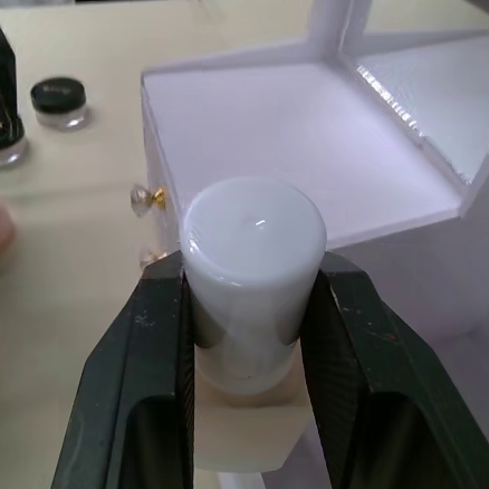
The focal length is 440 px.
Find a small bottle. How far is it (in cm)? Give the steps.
Position in the image: (57, 97)
Edges: (54, 77), (65, 130)
Span in pixels = √((65 - 54)² + (130 - 77)²) = 54 px
Physical span ≈ 5.5 cm
Distance = focal length · physical span / span in pixels = 440 · 5.5 / 54 = 44.8 cm
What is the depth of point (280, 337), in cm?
8.4
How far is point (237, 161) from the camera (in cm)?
21.0
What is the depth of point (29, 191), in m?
0.365
